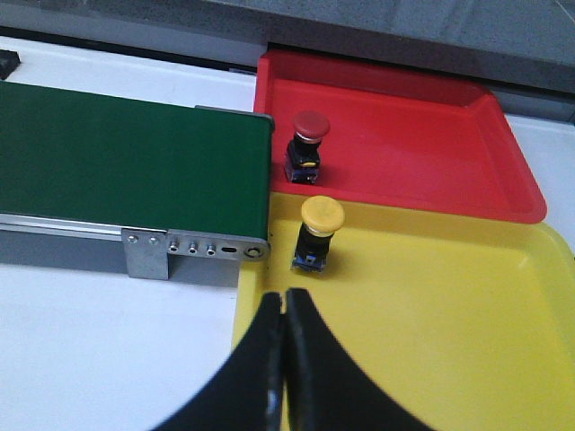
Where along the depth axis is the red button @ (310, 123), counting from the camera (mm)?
436 millimetres.

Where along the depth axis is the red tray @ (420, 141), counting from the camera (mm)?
567 millimetres.

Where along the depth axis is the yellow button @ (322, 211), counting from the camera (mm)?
365 millimetres.

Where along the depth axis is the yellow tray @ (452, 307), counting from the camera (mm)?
413 millimetres.

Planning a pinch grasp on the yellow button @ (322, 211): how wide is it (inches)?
1.4 inches.

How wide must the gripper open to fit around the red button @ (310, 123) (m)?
0.036 metres.

